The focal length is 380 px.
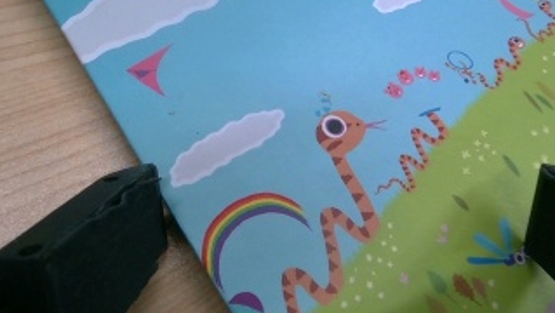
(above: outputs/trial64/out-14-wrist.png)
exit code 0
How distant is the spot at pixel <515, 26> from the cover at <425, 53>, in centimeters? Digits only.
3.3

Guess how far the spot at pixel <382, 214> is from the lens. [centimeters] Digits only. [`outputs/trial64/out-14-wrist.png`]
8.7

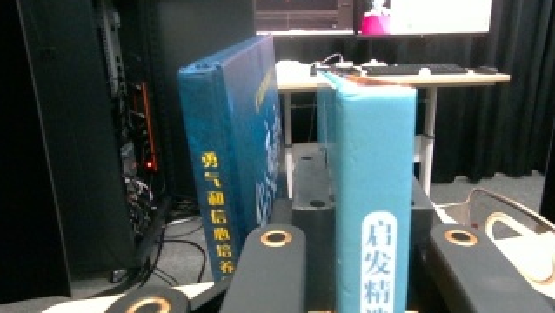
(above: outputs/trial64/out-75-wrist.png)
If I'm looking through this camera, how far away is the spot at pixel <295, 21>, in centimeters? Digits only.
169.0

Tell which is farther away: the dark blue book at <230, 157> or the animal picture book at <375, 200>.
dark blue book

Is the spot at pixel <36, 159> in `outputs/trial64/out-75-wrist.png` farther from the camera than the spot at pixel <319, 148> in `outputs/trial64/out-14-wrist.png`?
Yes

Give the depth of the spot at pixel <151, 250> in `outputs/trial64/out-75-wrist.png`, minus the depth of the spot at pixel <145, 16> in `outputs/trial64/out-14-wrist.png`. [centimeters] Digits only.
160.3

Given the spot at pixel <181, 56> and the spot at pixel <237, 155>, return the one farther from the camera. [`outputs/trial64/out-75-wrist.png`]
spot at pixel <181, 56>

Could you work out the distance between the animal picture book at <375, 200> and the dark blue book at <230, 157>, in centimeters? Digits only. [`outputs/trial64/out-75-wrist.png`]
3.8

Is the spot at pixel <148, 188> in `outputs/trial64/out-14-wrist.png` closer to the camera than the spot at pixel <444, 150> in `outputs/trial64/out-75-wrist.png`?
Yes

